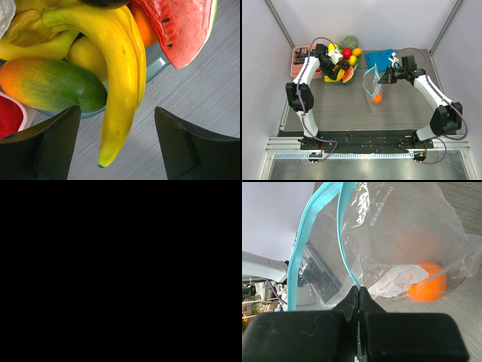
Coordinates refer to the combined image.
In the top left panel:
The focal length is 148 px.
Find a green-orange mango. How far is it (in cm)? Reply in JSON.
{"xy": [52, 84], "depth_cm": 14.5}
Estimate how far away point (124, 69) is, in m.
0.121
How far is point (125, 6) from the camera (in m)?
0.127
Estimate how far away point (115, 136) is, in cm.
12.8
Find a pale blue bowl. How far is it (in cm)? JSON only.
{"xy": [157, 67], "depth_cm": 18.2}
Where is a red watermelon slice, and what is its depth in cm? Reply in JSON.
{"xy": [180, 26], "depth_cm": 13.7}
